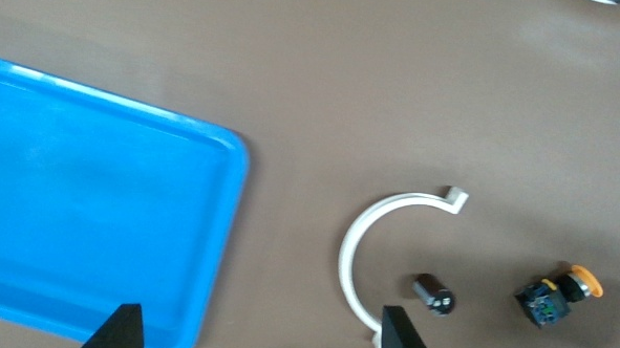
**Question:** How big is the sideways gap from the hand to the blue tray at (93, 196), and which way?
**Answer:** I'd say 202 millimetres left.

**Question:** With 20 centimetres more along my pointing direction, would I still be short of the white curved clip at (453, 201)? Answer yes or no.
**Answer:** Yes.

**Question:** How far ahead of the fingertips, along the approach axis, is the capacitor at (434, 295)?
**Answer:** 249 millimetres from the fingertips.

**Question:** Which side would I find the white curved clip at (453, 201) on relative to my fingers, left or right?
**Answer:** Right, as far as I can tell.

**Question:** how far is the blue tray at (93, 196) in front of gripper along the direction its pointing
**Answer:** The blue tray at (93, 196) is 281 millimetres ahead.

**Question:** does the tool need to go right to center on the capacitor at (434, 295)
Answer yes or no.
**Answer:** Yes.

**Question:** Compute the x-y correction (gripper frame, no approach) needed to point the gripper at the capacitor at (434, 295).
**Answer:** Shift 162 millimetres right and 85 millimetres down.

